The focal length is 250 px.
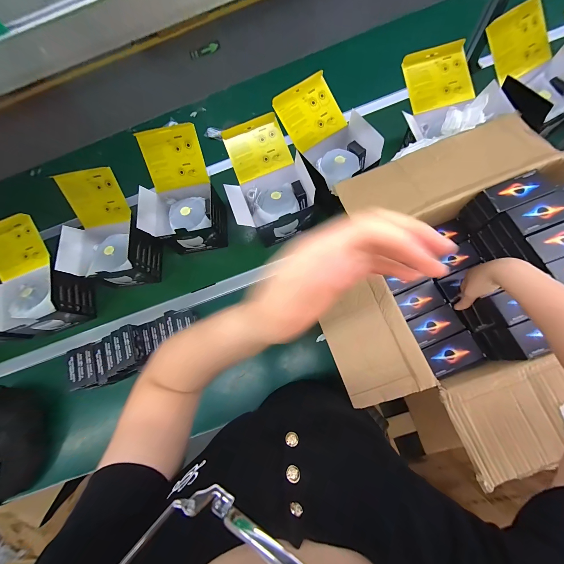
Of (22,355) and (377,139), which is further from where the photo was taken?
(22,355)

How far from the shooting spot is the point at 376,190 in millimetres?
522

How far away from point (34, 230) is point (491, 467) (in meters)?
1.099

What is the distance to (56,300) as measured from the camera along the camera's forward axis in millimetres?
661

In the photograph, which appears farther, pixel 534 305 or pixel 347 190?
pixel 347 190

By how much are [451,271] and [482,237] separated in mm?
89

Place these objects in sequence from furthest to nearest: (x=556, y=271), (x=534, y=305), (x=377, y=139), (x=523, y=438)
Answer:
(x=377, y=139), (x=556, y=271), (x=523, y=438), (x=534, y=305)

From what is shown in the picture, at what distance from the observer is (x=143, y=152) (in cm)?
65.8

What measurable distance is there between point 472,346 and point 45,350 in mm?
1125

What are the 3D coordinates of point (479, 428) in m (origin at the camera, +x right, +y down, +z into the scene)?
(0.310, 0.229, 0.391)

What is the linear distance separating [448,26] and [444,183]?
2.945 feet

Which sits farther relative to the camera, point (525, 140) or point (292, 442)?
point (525, 140)

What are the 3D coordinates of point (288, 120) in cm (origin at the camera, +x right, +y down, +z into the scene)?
(1.7, -43.2, 66.6)

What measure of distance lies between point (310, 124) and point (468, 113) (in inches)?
14.28

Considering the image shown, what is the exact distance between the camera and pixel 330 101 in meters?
0.680

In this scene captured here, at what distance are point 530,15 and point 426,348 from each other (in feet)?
2.841

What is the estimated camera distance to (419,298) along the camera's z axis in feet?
1.699

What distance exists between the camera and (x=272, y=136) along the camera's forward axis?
2.281ft

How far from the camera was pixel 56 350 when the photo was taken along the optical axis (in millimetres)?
767

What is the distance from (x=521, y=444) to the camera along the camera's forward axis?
0.379 metres

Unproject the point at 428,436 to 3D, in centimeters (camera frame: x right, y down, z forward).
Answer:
(62.5, 65.8, 106.2)

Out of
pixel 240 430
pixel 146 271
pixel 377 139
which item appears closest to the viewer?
pixel 240 430

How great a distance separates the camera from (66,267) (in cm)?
67.5
